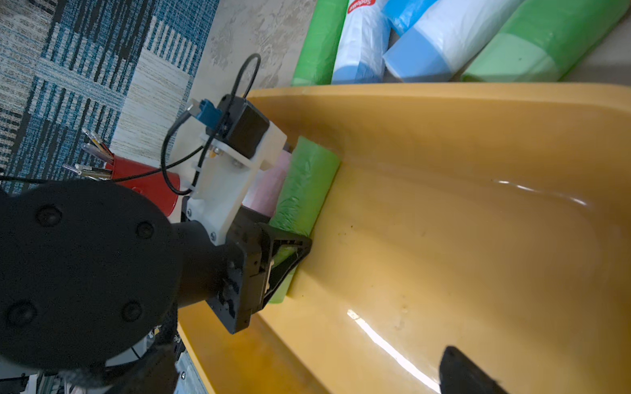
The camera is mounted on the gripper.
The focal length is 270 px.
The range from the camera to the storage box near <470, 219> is 18.9 centimeters.
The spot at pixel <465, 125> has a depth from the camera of 16.2 centimeters.
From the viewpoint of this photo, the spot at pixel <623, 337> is 13.4 centimeters away.
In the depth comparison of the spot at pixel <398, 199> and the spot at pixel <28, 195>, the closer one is the spot at pixel <28, 195>.
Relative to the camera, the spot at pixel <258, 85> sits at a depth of 42.9 centimeters.
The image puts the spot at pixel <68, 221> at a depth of 8.7 centimeters.
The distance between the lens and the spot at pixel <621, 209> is 14.0 centimeters.
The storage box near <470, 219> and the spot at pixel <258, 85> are 35.6 centimeters apart.
